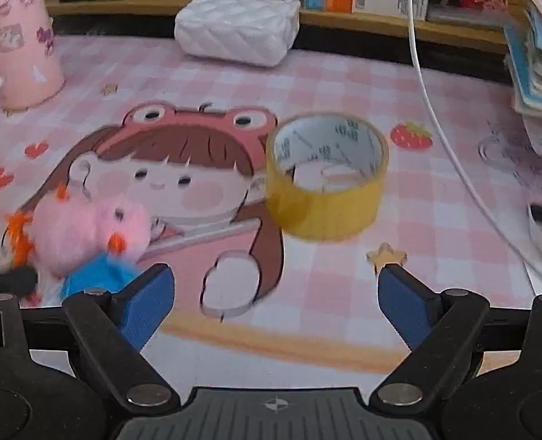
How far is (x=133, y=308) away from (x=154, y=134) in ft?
0.88

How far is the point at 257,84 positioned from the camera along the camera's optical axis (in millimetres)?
401

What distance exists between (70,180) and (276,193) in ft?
0.55

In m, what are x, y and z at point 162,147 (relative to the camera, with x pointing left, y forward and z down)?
(0.088, 0.335, -0.057)

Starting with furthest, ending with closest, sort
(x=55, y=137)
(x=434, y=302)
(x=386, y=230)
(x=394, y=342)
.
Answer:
(x=55, y=137) → (x=386, y=230) → (x=394, y=342) → (x=434, y=302)

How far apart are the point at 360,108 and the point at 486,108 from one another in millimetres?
133

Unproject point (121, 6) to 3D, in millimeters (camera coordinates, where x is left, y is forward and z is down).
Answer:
(202, 495, -280)

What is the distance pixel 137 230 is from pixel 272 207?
0.09m

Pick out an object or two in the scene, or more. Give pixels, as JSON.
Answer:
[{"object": "white cable", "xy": [419, 78]}]

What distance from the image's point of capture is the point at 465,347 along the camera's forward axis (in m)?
0.07

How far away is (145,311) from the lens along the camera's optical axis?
10.9 centimetres

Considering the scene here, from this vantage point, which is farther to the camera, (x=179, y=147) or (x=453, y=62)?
(x=453, y=62)

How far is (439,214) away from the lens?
0.28 m

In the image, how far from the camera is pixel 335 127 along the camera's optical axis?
297 millimetres

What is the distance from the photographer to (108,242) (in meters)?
0.23

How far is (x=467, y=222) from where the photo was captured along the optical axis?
274 millimetres

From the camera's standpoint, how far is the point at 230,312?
234 millimetres

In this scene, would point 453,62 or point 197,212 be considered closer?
point 197,212
